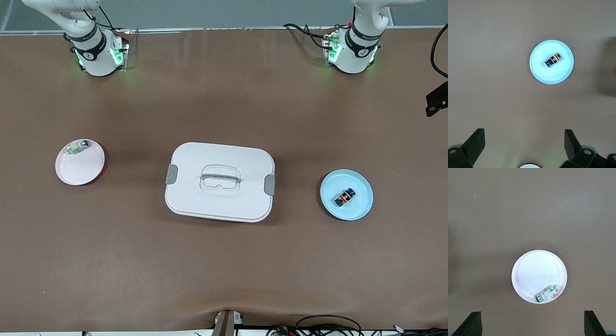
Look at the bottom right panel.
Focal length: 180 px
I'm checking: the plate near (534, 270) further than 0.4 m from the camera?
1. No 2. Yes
2
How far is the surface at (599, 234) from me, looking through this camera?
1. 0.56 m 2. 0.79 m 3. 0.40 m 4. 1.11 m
1
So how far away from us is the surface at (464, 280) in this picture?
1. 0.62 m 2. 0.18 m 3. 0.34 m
1
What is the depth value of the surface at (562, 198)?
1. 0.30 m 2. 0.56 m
2
